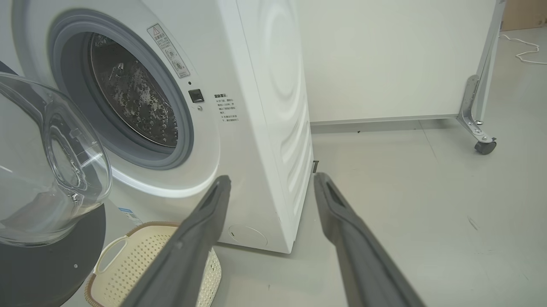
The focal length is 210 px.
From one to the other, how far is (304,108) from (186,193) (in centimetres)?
42.4

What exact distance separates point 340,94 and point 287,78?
46.6 centimetres

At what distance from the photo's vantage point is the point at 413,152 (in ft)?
2.635

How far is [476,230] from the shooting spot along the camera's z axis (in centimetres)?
51.4

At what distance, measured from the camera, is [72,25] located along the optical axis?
1.118 ft

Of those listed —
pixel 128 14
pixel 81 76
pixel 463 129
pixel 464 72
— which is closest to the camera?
pixel 128 14

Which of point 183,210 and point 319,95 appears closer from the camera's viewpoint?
point 183,210

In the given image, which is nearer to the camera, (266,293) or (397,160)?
(266,293)

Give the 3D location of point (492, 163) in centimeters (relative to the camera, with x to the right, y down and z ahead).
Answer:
(73.1, 4.5, 67.2)

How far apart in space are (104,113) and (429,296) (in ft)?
2.786

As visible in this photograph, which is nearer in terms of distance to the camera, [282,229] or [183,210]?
[282,229]

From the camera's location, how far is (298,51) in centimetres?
58.8

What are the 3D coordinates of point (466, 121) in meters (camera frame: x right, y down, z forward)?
(0.743, -0.110, 0.783)

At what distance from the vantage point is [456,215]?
0.558m

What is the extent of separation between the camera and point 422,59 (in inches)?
29.38

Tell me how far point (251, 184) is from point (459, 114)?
2.966ft

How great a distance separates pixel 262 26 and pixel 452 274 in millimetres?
647

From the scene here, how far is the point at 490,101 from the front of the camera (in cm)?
96.7

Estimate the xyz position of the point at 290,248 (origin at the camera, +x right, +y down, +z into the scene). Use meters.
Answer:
(0.047, 0.250, 0.537)

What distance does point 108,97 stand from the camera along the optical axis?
0.523m

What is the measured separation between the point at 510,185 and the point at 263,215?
28.97 inches

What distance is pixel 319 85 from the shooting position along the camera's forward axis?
0.883 metres

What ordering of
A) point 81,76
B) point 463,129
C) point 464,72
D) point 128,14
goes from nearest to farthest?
point 128,14, point 81,76, point 464,72, point 463,129
